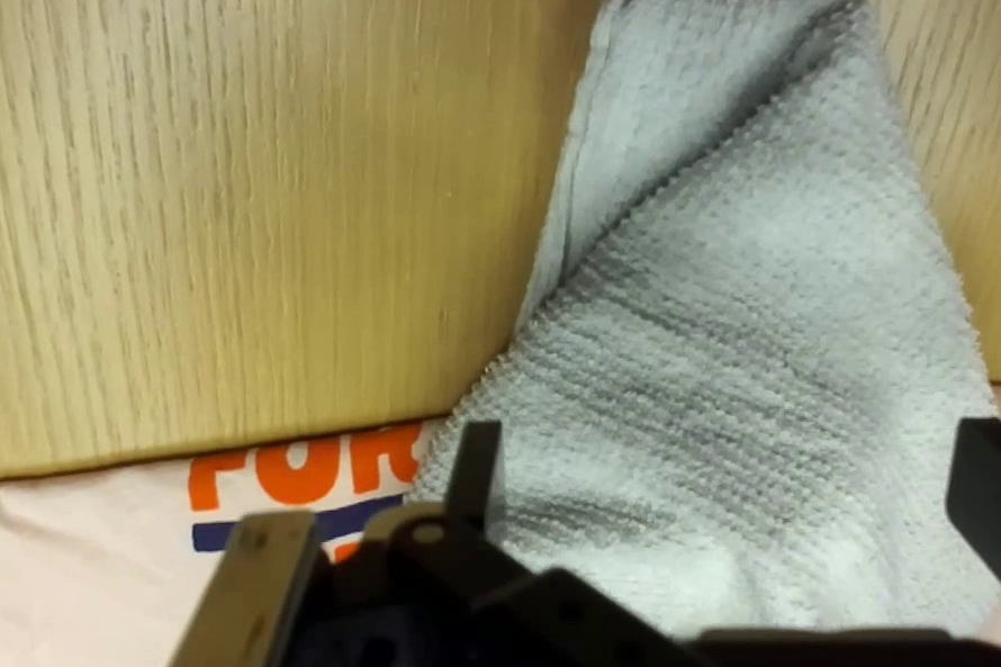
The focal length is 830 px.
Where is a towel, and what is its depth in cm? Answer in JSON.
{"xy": [754, 317], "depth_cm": 24.0}
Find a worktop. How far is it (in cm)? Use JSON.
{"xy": [147, 216], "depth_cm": 24.3}
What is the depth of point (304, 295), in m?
0.258
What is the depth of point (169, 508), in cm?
28.6
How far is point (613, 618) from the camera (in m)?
0.088
